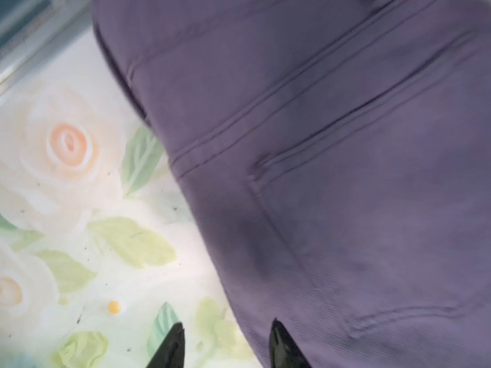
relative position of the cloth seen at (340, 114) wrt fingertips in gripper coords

right: 65 mm, then up: 74 mm, then forward: 67 mm

